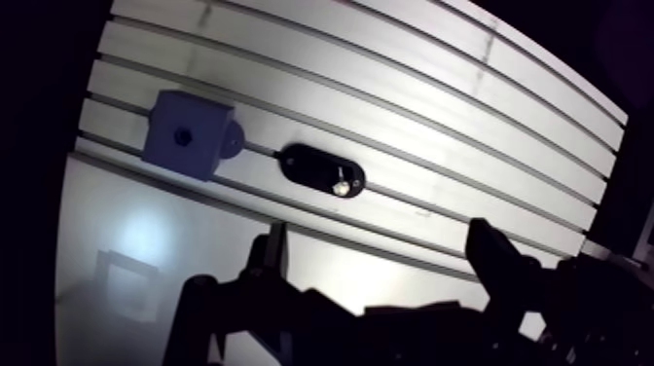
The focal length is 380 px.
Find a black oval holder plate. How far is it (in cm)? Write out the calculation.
Position in the image: (309, 165)
Endpoints: (278, 156), (364, 186)
Span in the image = √((364 − 278)² + (186 − 156)²) = 91 px
True span ≈ 10.8 cm
Distance from the camera = focal length × true span ÷ span in the image = 380 × 10.8 ÷ 91 = 45.1 cm
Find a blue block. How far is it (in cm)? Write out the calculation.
Position in the image: (196, 137)
Endpoints: (183, 173), (206, 99)
Span in the image = √((206 − 183)² + (173 − 99)²) = 77 px
True span ≈ 7.7 cm
Distance from the camera = focal length × true span ÷ span in the image = 380 × 7.7 ÷ 77 = 38.0 cm
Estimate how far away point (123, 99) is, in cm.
40.0
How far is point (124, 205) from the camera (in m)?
0.421
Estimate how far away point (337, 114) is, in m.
0.432
